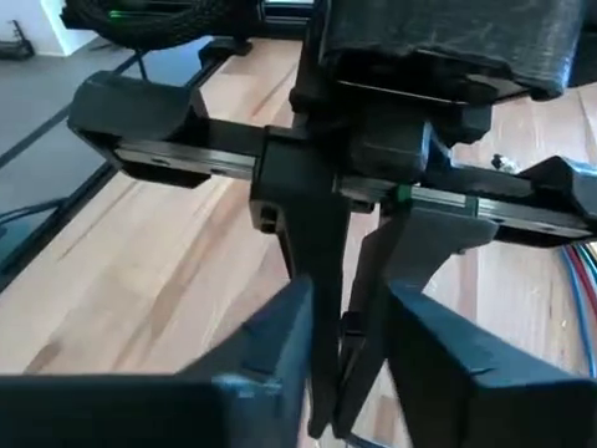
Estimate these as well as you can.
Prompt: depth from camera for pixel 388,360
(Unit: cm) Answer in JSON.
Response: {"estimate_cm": 9.5}

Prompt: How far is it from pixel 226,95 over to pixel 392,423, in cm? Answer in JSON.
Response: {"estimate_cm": 33.1}

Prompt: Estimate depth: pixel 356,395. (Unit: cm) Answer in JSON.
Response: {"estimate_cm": 11.2}

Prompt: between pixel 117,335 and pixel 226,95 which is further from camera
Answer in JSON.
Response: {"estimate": "pixel 226,95"}

